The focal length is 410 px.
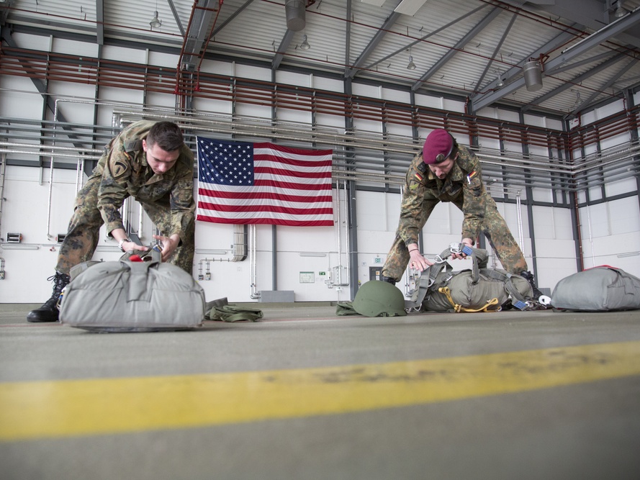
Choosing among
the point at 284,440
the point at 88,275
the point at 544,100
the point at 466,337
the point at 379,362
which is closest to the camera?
the point at 284,440

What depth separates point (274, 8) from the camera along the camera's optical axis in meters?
7.92

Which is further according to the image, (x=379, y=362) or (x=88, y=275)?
(x=88, y=275)

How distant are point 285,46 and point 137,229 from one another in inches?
194

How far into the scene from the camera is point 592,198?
11.7 metres

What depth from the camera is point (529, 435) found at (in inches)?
14.3

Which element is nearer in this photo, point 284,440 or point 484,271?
point 284,440

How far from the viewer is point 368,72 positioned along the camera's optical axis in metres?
9.91

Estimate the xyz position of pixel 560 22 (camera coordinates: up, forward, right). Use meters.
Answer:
(4.46, 8.51, 4.92)

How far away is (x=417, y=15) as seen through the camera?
8234mm

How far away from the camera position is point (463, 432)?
0.36m

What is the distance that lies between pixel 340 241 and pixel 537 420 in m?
8.68

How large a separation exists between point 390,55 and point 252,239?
5170mm

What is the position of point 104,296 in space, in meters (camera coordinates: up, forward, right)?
(-0.20, 1.41, -0.76)

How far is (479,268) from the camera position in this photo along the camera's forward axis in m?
3.25

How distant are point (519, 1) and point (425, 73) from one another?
289 cm

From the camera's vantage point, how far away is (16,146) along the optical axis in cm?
712

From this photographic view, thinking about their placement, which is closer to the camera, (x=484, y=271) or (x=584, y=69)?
(x=484, y=271)

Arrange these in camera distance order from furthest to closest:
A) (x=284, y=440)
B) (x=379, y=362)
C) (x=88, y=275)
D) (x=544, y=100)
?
(x=544, y=100)
(x=88, y=275)
(x=379, y=362)
(x=284, y=440)

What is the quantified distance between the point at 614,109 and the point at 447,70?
5.23 m

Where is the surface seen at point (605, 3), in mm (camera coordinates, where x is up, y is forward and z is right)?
(4278, 7520, 5156)

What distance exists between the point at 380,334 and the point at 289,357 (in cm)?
58

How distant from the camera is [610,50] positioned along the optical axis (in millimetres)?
9506
